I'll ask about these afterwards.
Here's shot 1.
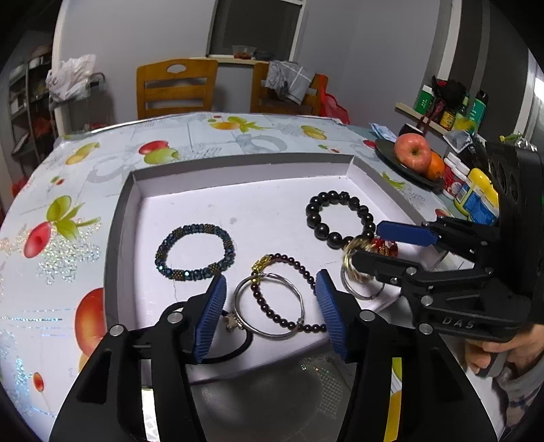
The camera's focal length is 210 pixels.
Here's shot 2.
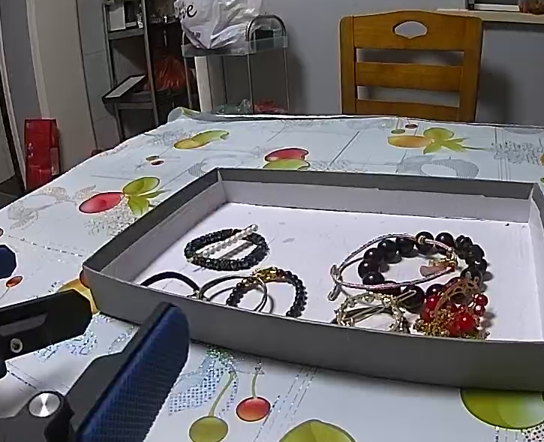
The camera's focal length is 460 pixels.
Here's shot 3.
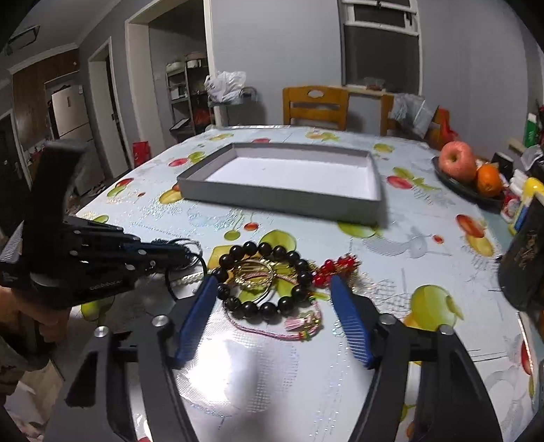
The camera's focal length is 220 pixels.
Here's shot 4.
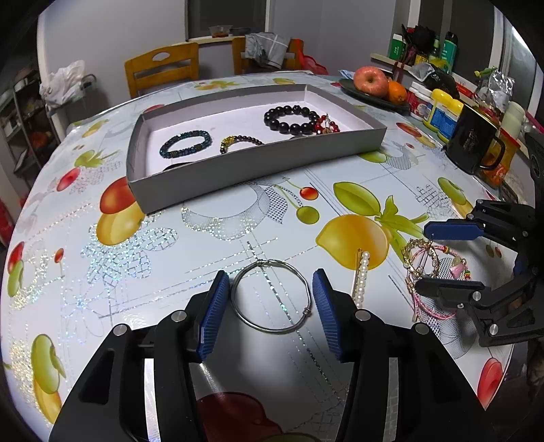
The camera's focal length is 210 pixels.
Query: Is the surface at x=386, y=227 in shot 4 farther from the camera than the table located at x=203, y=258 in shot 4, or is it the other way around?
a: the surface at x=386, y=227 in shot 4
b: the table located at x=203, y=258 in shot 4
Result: a
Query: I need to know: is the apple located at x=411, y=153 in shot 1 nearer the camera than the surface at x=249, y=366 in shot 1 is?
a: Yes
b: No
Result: b
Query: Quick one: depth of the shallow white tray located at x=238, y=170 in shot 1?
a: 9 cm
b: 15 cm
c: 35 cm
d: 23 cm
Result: d
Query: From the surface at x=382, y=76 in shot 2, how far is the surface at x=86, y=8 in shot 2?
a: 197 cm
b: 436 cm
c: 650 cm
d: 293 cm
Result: a
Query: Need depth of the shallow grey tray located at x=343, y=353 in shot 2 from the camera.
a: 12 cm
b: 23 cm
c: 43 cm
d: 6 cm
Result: b
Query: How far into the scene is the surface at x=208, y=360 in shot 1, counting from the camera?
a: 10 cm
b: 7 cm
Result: a
